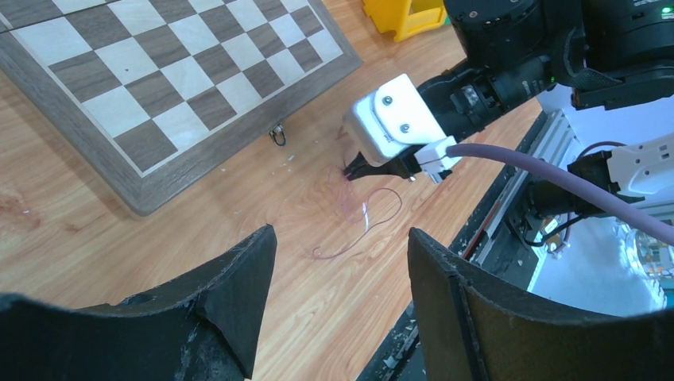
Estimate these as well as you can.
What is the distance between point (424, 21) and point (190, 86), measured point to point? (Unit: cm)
33.9
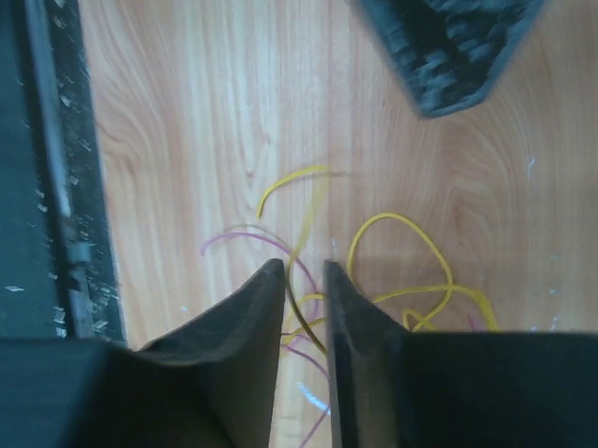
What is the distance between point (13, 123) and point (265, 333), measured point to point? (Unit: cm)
19.0
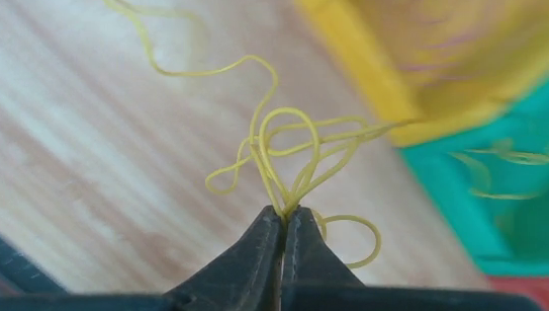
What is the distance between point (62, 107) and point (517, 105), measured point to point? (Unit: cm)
28.6
